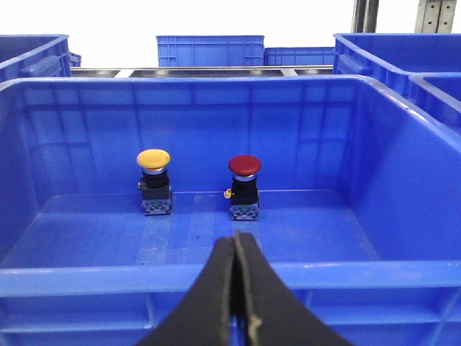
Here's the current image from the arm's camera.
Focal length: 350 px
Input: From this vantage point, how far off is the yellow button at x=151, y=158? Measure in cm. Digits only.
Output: 40.0
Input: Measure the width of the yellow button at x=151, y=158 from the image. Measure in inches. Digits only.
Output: 1.4
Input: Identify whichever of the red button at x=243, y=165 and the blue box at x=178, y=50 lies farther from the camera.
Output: blue box
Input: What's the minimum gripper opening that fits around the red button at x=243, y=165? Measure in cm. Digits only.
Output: 3.6
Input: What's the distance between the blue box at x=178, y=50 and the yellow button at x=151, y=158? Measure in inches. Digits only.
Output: 34.3
